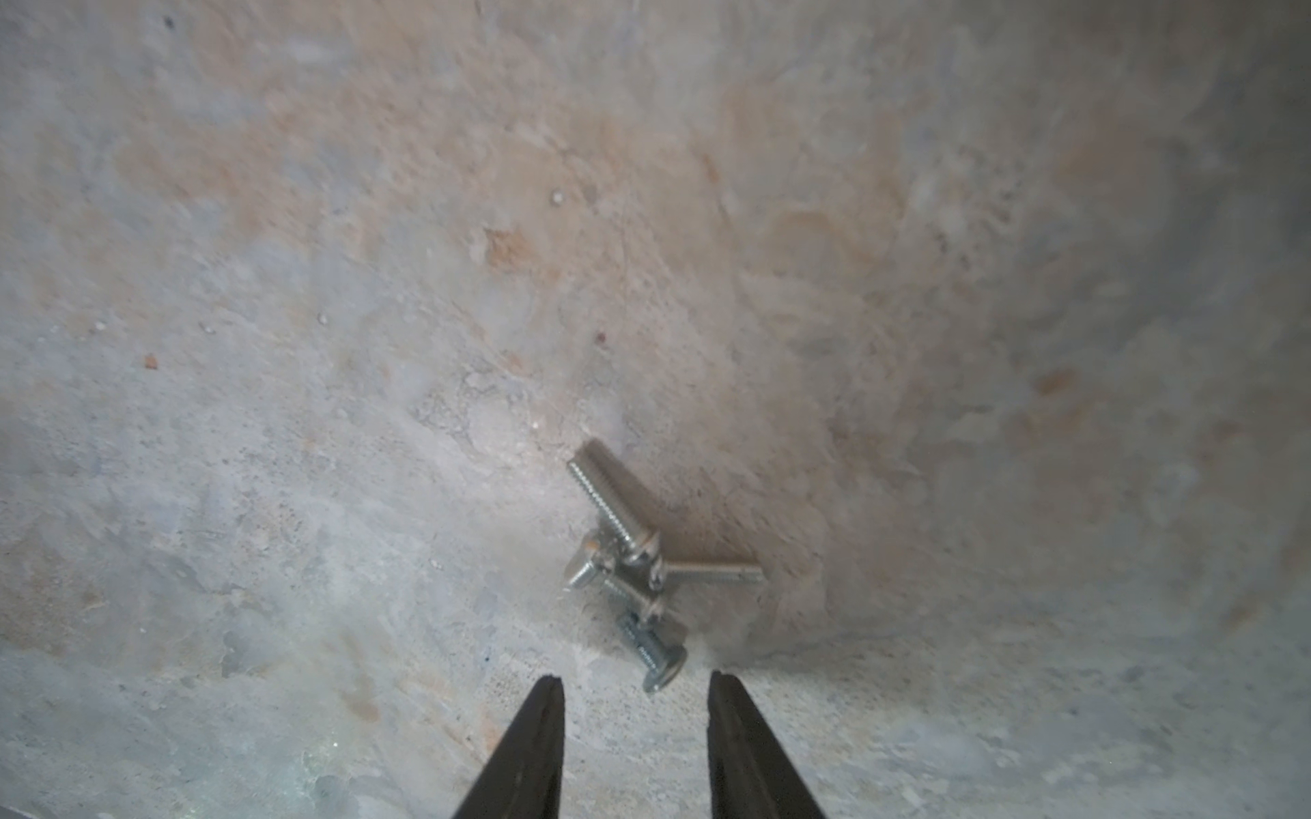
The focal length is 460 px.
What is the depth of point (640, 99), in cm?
7.2
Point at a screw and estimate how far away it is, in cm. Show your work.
Pixel: (639, 538)
Edges: (582, 450), (648, 560)
Apparent size = √((648 - 582)² + (560 - 450)²) = 128 px
Actual size ≈ 2.4 cm
Distance from the camera = focal length · actual size / apparent size = 460 · 2.4 / 128 = 8.6 cm
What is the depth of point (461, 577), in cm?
11.0
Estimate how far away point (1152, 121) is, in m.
0.06
